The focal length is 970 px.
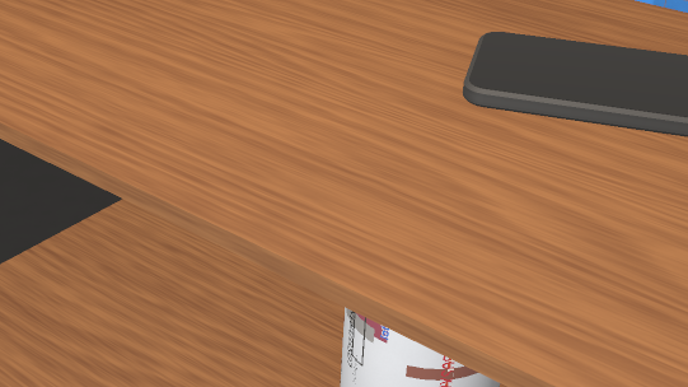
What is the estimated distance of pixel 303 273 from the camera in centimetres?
29.6

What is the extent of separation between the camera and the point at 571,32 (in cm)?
47.5

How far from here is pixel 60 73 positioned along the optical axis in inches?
16.05

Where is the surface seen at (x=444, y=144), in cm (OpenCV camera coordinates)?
(3.8, -1.9, 36.8)

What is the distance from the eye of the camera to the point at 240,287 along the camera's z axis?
21.18 inches

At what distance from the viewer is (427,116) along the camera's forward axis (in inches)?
15.27

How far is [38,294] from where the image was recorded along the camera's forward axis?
52.2cm

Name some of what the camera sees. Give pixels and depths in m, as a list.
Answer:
- phone (627, 88): 0.400 m

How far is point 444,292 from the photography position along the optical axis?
0.29m

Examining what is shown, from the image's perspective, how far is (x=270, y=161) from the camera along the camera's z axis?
35.0 cm
